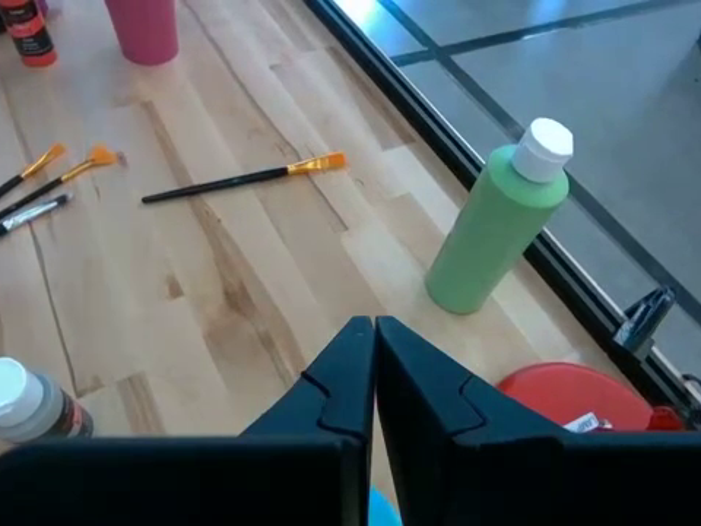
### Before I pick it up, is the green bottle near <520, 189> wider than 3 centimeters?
yes

